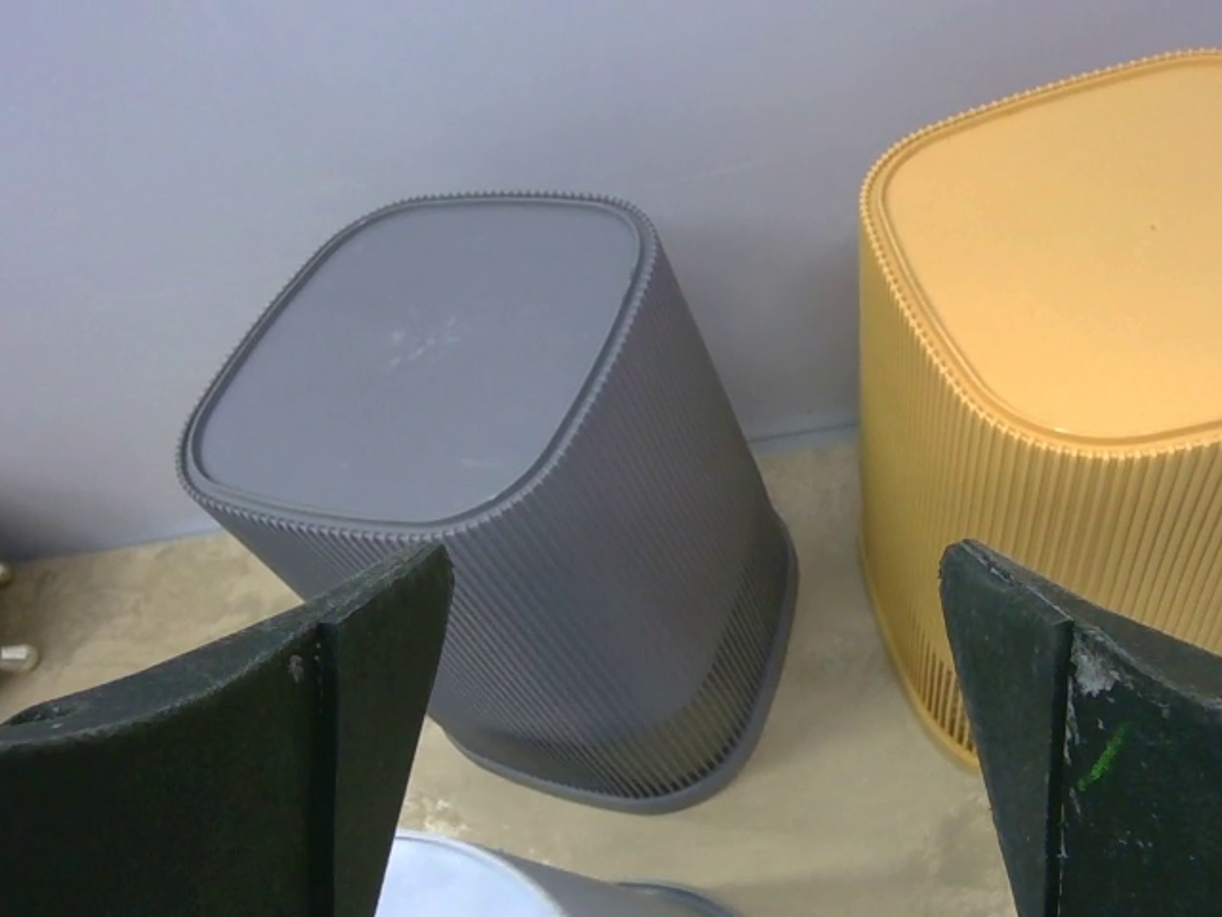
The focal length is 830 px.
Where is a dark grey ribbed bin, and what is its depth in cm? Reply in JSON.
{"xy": [464, 400], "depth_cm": 33.7}
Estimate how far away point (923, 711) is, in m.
0.498
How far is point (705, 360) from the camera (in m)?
0.421
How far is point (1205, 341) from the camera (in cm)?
27.3
